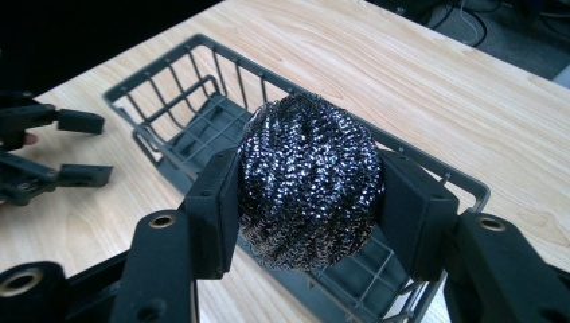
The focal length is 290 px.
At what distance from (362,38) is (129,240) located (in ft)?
1.164

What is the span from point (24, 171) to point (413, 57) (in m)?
0.407

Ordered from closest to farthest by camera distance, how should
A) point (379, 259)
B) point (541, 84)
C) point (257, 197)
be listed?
point (257, 197), point (379, 259), point (541, 84)

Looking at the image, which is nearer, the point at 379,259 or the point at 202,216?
the point at 202,216

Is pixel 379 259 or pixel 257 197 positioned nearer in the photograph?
pixel 257 197

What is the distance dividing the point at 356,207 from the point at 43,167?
0.263m

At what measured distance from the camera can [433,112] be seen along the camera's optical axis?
30.5cm

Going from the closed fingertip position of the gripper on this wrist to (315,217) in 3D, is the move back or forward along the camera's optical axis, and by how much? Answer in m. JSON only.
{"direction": "back", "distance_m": 0.025}

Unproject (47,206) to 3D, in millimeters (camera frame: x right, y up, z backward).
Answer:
(-225, -43, -275)

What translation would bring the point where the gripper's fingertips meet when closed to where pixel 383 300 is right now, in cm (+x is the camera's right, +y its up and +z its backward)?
(5.5, -8.4, -7.6)

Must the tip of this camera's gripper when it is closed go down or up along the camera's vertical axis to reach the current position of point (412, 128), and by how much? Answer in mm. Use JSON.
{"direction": "up", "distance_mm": 40}

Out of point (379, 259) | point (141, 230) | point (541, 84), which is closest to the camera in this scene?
point (141, 230)

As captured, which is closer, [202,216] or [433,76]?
[202,216]

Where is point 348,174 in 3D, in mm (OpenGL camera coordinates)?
(20, -4, -91)

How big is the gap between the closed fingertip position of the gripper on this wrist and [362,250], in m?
0.115

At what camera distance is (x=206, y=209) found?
0.242ft

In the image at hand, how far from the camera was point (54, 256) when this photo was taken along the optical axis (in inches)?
9.75

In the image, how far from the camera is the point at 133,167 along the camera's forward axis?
29.2cm

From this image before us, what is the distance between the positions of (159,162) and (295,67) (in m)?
0.194

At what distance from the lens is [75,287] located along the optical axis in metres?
0.062

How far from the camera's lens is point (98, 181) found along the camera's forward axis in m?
0.268

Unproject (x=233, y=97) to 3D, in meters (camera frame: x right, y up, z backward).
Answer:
(-0.059, 0.073, -0.336)

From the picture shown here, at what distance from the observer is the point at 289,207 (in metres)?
0.088

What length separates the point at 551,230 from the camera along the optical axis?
0.230 metres

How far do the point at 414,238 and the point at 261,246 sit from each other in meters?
0.047

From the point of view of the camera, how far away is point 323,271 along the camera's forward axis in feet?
0.660

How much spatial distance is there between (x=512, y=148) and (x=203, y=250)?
0.311 meters
